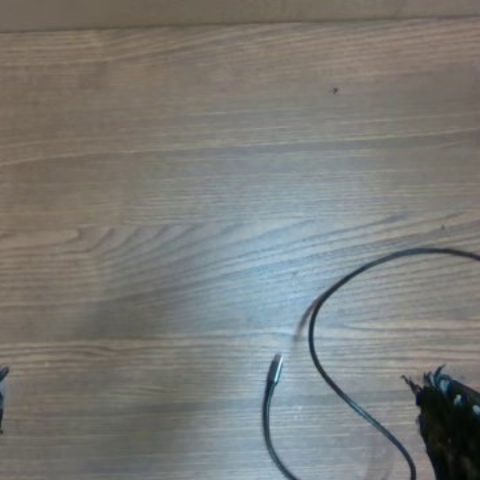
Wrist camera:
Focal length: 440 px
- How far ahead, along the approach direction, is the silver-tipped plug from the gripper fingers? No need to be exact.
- 28 cm.
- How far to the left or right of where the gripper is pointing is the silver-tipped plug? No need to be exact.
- Right: 6 cm.
